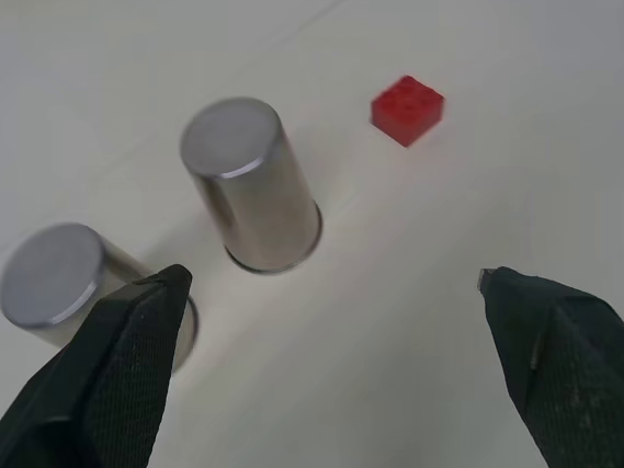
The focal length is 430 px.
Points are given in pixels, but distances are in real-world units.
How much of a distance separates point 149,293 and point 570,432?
0.247ft

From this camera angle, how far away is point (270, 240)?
0.215m

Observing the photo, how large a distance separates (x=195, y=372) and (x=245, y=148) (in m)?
0.112

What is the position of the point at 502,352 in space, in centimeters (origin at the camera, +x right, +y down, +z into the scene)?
(3.9, 2.5, 9.0)

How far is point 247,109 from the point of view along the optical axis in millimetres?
192

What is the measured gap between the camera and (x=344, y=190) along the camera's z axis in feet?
0.828

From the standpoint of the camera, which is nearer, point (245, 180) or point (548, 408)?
point (548, 408)

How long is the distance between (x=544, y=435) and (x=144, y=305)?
0.074 m

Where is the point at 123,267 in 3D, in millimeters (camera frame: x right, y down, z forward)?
(-80, 15, 181)

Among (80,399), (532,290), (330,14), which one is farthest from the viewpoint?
(330,14)

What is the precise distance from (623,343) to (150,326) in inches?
3.00

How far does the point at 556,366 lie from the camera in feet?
0.233

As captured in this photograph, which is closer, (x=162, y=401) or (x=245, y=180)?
(x=162, y=401)

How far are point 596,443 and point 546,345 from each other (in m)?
0.016

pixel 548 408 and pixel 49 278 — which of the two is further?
pixel 49 278

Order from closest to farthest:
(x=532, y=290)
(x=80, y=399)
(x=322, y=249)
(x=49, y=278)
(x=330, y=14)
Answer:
(x=80, y=399) < (x=532, y=290) < (x=49, y=278) < (x=322, y=249) < (x=330, y=14)

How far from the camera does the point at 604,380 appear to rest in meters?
0.061

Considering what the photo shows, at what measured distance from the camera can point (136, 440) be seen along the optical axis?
0.222 ft

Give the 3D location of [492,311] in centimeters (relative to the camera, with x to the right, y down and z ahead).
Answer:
(3.9, 1.7, 9.5)

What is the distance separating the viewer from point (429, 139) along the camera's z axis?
259mm

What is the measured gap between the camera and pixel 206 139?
0.615 feet

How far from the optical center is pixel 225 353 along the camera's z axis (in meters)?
0.215

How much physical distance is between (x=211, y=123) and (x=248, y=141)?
0.073 feet
